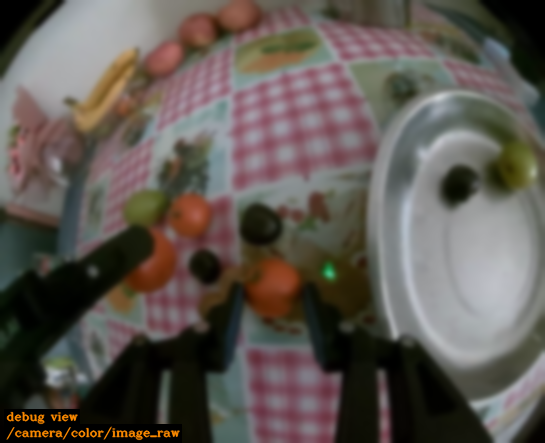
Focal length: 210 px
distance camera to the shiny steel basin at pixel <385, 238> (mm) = 99
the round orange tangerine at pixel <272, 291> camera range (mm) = 115
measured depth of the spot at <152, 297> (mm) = 191
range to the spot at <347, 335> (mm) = 71
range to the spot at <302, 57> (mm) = 169
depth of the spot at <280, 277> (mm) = 117
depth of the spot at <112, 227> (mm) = 244
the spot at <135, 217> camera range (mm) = 177
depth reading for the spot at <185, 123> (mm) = 214
